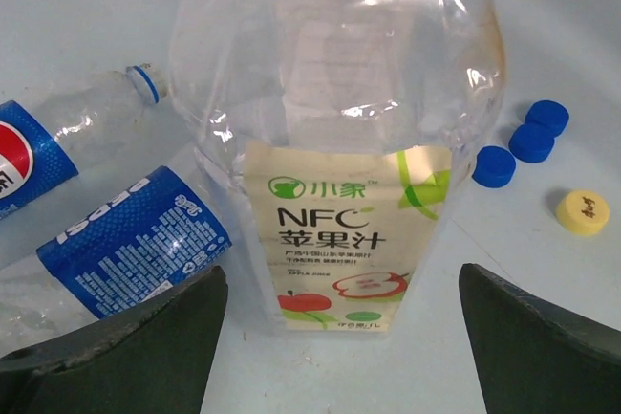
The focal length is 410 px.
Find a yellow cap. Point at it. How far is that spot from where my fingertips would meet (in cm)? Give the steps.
Where the fingertips would meet: at (339, 274), depth ≈ 14.9 cm
Yellow cap: at (582, 211), depth ≈ 26.7 cm
Forward = object depth - fingertip depth = 26.7 - 14.9 = 11.8 cm
Right of the fingertips ≈ 15.7 cm
Down from the fingertips ≈ -2.7 cm
Distance = √(forward² + right² + down²) = √(11.8² + 15.7² + (-2.7)²) = 19.8 cm
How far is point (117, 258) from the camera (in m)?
0.20
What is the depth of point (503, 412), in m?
0.11
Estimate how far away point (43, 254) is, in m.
0.20
